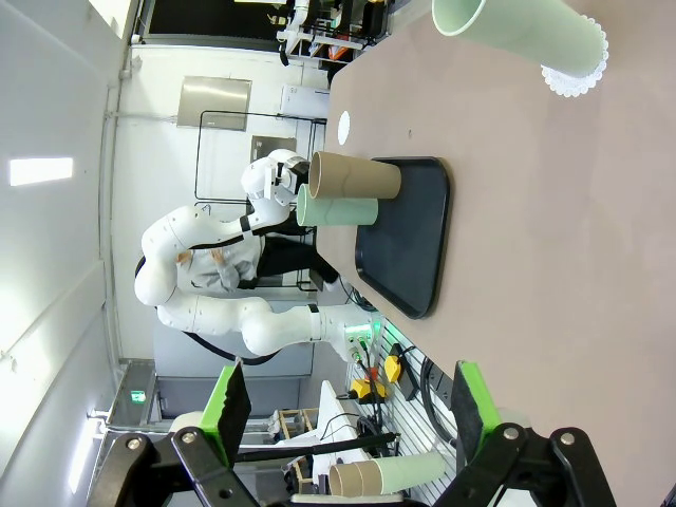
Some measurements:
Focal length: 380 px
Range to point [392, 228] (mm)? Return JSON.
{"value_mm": 724}
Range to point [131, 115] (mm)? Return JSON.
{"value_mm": 3665}
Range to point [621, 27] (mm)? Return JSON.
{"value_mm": 237}
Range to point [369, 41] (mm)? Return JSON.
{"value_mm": 2845}
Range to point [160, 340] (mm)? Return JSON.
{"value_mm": 4103}
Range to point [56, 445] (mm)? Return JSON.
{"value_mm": 2226}
